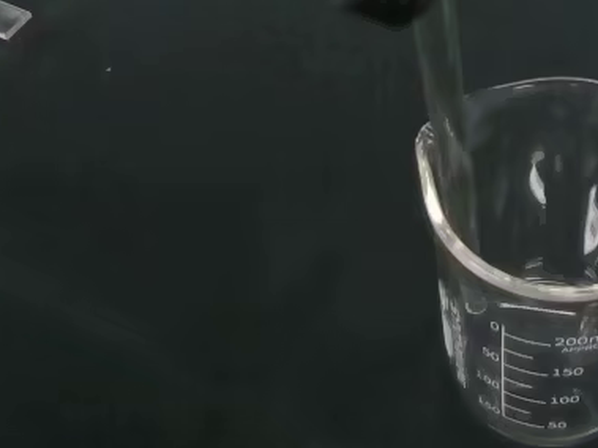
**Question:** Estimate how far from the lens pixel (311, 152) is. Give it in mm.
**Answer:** 383 mm

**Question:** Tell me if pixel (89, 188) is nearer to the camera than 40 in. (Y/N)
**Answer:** Y

